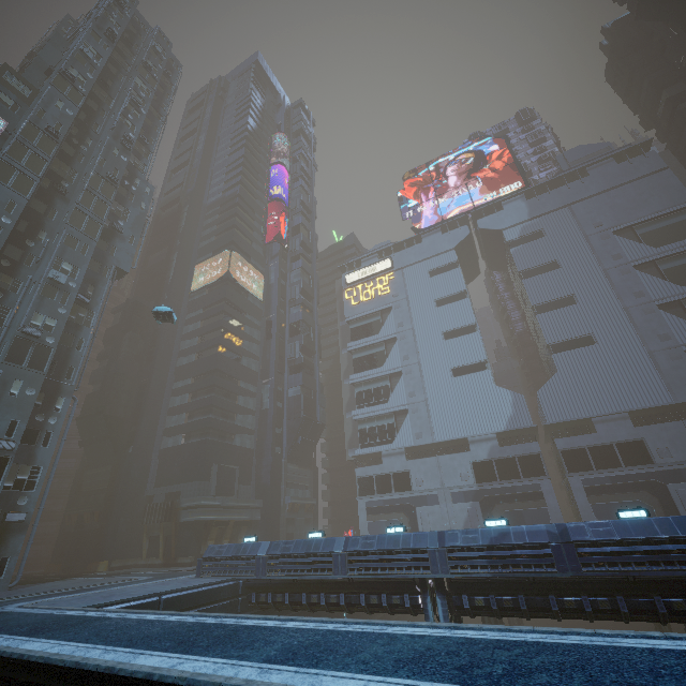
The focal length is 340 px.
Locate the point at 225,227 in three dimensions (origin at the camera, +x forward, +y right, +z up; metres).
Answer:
(61.44, -21.02, 20.64)

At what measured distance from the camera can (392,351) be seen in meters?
54.6

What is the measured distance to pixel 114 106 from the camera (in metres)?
44.5

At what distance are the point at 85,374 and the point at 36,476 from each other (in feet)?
146

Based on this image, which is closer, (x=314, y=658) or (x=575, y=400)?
(x=314, y=658)

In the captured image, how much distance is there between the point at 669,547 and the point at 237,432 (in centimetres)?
4354

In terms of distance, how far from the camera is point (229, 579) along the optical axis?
2288 centimetres

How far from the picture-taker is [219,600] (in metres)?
21.4

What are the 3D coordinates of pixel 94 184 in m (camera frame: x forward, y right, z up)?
(37.44, -27.08, 17.26)

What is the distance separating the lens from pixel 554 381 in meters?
42.1

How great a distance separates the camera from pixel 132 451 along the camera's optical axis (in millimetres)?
43719

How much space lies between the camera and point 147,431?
1795 inches

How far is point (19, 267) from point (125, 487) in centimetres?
2674

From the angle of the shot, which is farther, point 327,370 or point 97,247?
point 327,370

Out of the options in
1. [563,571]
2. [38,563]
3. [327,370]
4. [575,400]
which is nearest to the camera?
[563,571]

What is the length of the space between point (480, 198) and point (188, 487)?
6132cm

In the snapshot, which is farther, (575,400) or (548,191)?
(548,191)

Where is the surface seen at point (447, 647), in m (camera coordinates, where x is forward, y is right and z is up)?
(7.28, 2.22, -6.47)

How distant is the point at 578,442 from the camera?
3859cm

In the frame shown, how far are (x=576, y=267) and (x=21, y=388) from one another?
6146 centimetres

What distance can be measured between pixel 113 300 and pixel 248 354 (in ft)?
135

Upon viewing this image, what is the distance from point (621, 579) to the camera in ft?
50.1

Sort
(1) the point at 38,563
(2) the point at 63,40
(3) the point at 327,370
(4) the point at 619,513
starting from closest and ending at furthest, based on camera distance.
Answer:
(4) the point at 619,513 < (2) the point at 63,40 < (1) the point at 38,563 < (3) the point at 327,370
